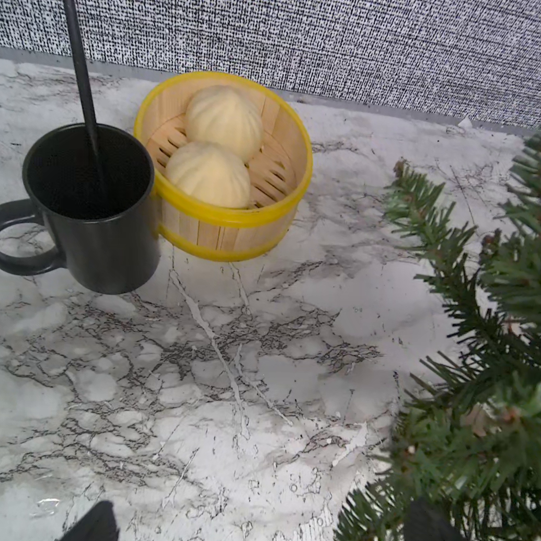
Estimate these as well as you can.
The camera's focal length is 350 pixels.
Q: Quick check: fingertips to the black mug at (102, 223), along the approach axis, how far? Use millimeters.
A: About 160 millimeters.
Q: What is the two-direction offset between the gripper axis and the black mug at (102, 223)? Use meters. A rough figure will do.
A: Left 0.10 meters; up 0.04 meters.
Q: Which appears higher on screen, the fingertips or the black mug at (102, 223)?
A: The black mug at (102, 223).
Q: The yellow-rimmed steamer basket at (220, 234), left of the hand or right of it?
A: Left.
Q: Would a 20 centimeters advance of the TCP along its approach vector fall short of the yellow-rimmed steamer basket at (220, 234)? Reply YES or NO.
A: YES.
